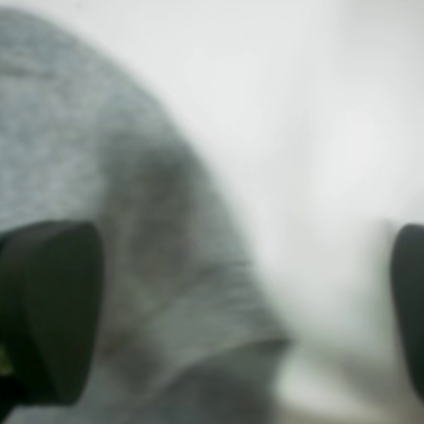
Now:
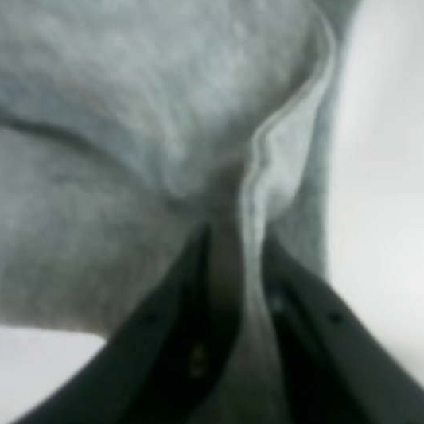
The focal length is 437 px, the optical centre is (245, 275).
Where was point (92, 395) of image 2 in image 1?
on the gripper
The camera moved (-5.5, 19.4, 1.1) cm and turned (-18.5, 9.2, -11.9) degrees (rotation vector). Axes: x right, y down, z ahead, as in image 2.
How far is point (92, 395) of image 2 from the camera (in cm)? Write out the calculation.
Same point in image 1: it moves with the camera, so can't triangulate
Estimated depth: about 6.5 cm
